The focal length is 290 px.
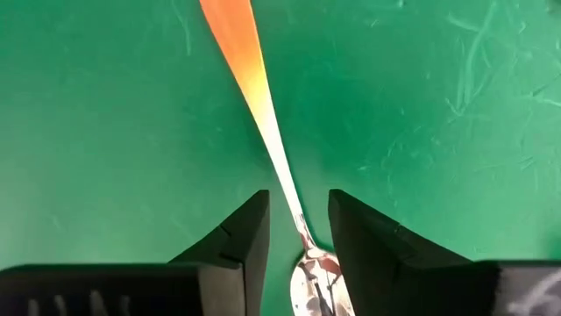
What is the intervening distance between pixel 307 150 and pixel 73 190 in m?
0.113

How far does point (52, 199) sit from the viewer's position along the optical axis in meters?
0.138

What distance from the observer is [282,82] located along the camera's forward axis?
0.113m

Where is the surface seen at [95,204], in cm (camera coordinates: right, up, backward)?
(-8.9, -2.4, -13.7)

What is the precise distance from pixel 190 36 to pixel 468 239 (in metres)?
0.149

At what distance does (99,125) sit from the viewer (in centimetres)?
12.5

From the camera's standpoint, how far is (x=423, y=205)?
0.126m

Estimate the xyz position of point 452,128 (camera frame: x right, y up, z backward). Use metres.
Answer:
(0.070, 0.011, -0.115)

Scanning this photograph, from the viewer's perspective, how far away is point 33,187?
0.136 m

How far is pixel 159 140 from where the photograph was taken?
12.5 centimetres

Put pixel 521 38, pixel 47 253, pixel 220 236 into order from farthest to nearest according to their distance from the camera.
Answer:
pixel 47 253
pixel 521 38
pixel 220 236

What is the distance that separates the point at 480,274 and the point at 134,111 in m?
0.127

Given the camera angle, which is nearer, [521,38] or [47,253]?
[521,38]

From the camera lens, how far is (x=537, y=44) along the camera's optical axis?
0.104m

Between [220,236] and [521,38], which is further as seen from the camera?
[521,38]

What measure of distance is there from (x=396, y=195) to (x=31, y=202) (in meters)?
0.174

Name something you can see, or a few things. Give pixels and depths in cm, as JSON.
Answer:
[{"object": "spoon", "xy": [264, 115], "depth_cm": 11.7}]

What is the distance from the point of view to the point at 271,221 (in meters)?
0.134
